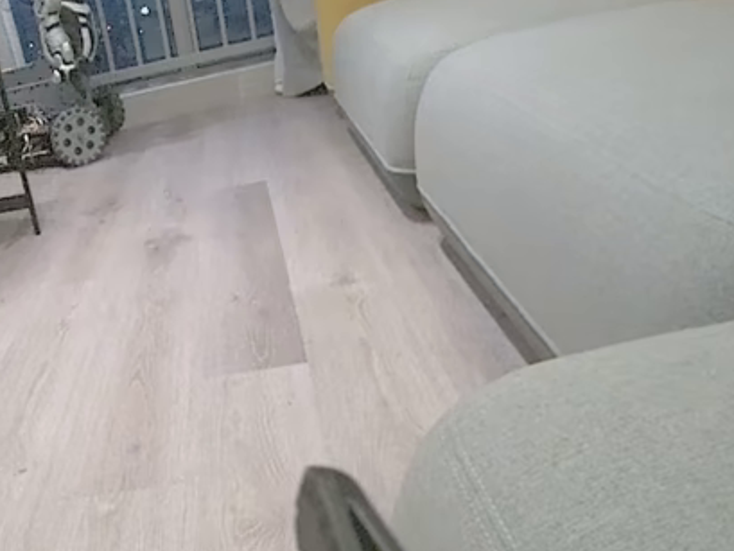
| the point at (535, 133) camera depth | 1.16m. |
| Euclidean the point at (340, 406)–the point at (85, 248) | 1.09m. |
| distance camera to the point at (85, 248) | 2.10m. |
